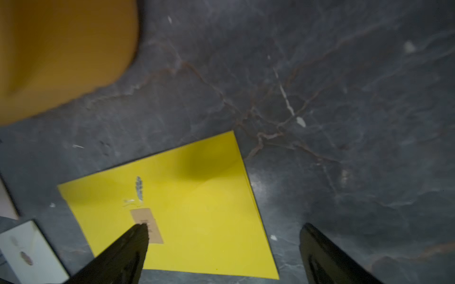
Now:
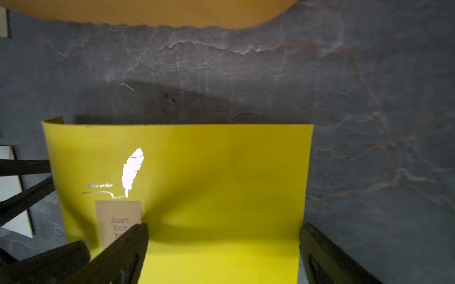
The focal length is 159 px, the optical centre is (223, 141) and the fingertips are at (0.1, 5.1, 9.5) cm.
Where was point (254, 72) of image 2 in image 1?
[142, 103]
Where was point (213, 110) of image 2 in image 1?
[132, 140]
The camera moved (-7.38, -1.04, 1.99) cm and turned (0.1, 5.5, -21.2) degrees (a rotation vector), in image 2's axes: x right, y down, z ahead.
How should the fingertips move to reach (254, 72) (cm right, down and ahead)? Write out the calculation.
In image 1: (142, 103)
Lens distortion: small
Corrected for the turn = (142, 103) rotated by (-0.1, -5.5, 21.2) degrees = (143, 70)
Parallax in x = 143 - 254 = -111 px
Pixels from centre = 143 - 223 = -80 px
Depth = (focal length · move right - pixels from centre · move ahead) / parallax = (159 · (-7.38) - (-80) · 1.99) / (-111) = (-1173.42 - (-159.2)) / (-111) = -1014.22 / (-111) = 9.1 cm
Right of the camera ≈ 1.8 cm
Down from the camera ≈ -3.7 cm
From the fingertips = (right, down, depth) - fingertips = (1.8, -3.7, 9.1) - (0.1, 5.1, 9.5) = (1.7, -8.8, -0.4) cm
Is that point where the fingertips would close? no
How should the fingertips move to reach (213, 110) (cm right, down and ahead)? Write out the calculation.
In image 1: (132, 140)
Lens distortion: small
Corrected for the turn = (132, 140) rotated by (-0.1, -5.5, 21.2) degrees = (118, 102)
Parallax in x = 118 - 213 = -95 px
Pixels from centre = 118 - 223 = -105 px
Depth = (focal length · move right - pixels from centre · move ahead) / parallax = (159 · (-7.38) - (-105) · 1.99) / (-95) = (-1173.42 - (-208.95)) / (-95) = -964.47 / (-95) = 10.2 cm
Right of the camera = (x - centre x) · depth / focal length = (213 - 223) · 10.2 / 159 = -0.6 cm
Down from the camera = (y - centre y) · depth / focal length = (110 - 141) · 10.2 / 159 = -2.0 cm
From the fingertips = (right, down, depth) - fingertips = (-0.6, -2.0, 10.2) - (0.1, 5.1, 9.5) = (-0.7, -7.1, 0.7) cm
Is that point where the fingertips would close? no
